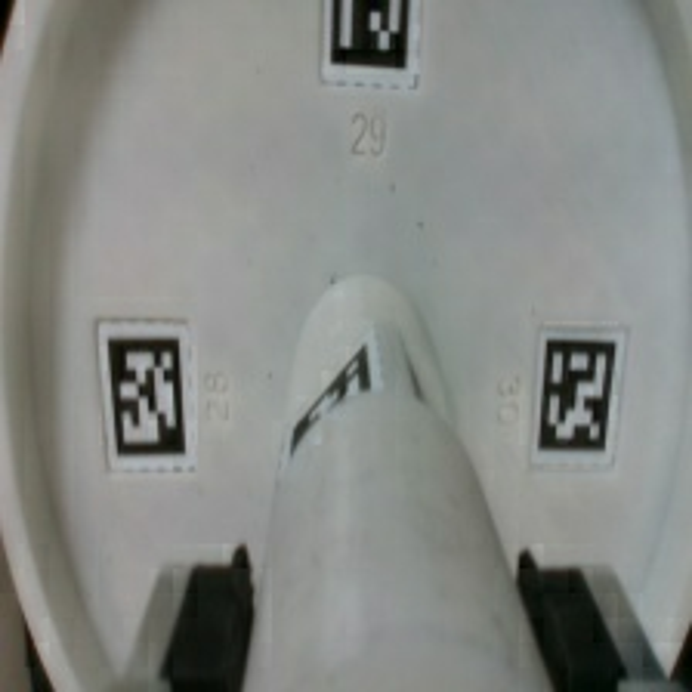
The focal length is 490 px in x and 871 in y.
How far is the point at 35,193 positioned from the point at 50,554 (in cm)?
5.9

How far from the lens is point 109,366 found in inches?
5.57

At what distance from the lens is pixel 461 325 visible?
14.1cm

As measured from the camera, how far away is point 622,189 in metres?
0.135

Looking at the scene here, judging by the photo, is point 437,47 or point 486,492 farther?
point 486,492

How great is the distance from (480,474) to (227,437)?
0.251 feet

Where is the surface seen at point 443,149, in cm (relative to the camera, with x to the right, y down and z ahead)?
(2.5, -2.9, 13.3)

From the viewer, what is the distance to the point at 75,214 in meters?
0.134

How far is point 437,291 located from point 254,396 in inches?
2.20

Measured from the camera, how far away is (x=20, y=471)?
0.444 feet

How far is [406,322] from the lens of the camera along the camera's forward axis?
0.439ft

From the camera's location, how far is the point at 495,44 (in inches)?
5.07

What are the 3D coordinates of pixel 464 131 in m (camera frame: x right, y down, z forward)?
(0.031, -0.032, 0.132)

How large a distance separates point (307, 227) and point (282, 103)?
0.020 metres

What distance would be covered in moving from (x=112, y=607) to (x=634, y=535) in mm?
163

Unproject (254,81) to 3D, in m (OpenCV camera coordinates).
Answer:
(-0.025, -0.039, 0.129)

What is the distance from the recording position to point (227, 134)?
0.131 meters

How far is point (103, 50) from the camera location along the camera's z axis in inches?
4.97

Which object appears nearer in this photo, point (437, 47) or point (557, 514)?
point (437, 47)

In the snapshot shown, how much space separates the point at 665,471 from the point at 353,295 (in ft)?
0.327
